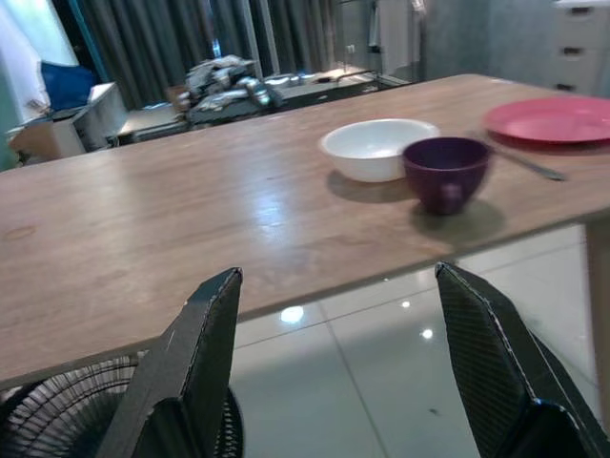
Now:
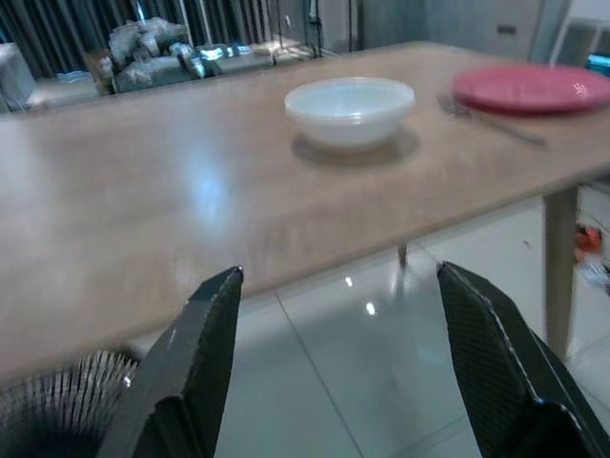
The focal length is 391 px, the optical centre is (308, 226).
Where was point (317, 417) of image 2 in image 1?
[356, 434]
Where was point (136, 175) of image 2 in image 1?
[196, 204]
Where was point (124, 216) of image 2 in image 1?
[182, 238]
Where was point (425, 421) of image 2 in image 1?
[465, 450]
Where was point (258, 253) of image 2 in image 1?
[283, 273]
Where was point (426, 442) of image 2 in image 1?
out of view
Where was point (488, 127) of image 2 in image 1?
[511, 162]
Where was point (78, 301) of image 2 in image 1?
[142, 305]
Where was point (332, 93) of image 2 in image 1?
[365, 131]
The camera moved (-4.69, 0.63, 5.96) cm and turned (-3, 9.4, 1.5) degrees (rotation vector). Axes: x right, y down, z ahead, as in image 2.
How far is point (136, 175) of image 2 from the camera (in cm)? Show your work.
Match in image 1: (196, 204)
Lens distortion: small
Without the rotation = (196, 204) rotated by (3, -9.4, -1.5) degrees = (121, 185)
Parallax in x = 121 − 136 = -15 px
Pixels from centre = 121 − 308 = -187 px
Depth = (focal length × move right − pixels from centre × move ahead) / parallax = (391 × (-4.69) − (-187) × 5.96) / (-15) = (-1833.79 − (-1114.52)) / (-15) = -719.27 / (-15) = 48.0 cm
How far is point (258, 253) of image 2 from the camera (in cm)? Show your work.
Match in image 1: (283, 273)
Lens distortion: small
Without the rotation = (283, 273) rotated by (3, -9.4, -1.5) degrees = (219, 255)
Parallax in x = 219 − 258 = -39 px
Pixels from centre = 219 − 308 = -89 px
Depth = (focal length × move right − pixels from centre × move ahead) / parallax = (391 × (-4.69) − (-89) × 5.96) / (-39) = (-1833.79 − (-530.44)) / (-39) = -1303.35 / (-39) = 33.4 cm
